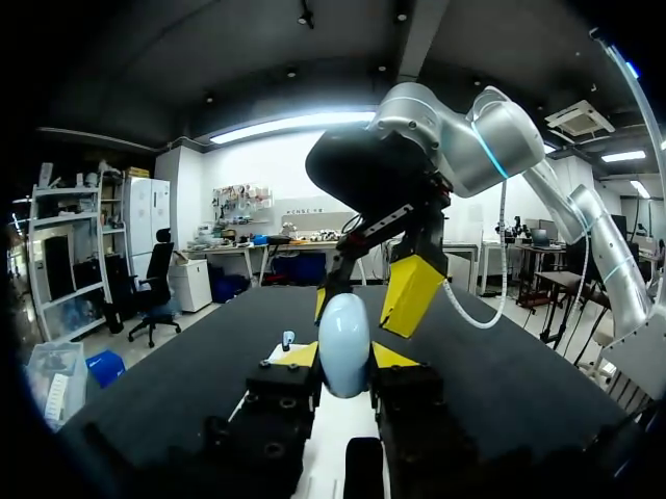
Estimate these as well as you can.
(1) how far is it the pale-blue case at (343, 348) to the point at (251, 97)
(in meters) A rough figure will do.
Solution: About 3.8m.
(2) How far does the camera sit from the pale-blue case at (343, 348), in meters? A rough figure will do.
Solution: About 0.1m.
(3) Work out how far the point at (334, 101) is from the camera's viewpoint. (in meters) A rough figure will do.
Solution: About 2.4m.
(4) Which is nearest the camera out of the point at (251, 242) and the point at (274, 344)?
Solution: The point at (274, 344).
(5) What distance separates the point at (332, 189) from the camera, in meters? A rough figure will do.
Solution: About 0.2m.
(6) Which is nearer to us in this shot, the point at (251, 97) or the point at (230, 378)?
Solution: The point at (230, 378).
